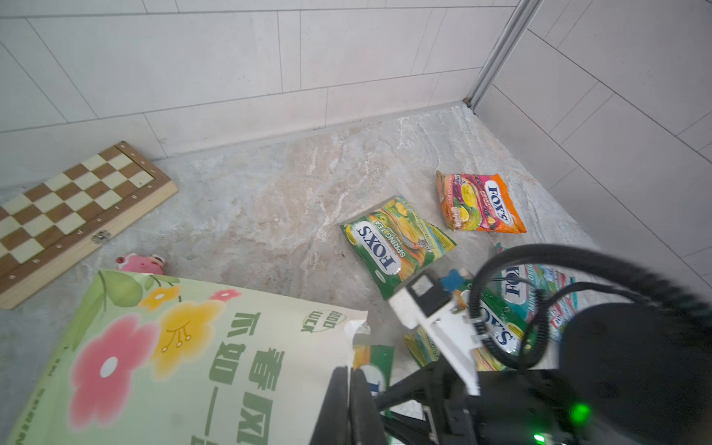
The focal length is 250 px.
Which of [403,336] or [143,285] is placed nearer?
[143,285]

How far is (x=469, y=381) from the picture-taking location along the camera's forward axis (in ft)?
0.61

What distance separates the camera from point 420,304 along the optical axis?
0.21 metres

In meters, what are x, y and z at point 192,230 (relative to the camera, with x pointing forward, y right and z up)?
(0.397, -0.241, 0.010)

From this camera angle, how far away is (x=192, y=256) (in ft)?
1.24

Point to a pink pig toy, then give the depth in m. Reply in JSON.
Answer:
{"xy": [140, 263], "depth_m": 0.328}

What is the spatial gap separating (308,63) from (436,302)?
46.1 centimetres

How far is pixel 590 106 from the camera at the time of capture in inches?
20.67

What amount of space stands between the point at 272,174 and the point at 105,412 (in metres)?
0.39

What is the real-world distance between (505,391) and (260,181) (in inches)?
17.37

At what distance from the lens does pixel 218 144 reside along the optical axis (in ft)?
1.65

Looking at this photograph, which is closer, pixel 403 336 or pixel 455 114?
pixel 403 336

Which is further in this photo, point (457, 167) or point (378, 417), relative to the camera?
point (457, 167)

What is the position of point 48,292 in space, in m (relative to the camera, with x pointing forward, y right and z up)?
(0.326, -0.388, -0.067)

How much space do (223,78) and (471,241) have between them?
0.52 meters

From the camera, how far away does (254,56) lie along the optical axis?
0.42 metres

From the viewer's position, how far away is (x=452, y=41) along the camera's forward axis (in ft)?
1.85

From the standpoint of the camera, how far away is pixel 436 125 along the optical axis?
0.63 meters
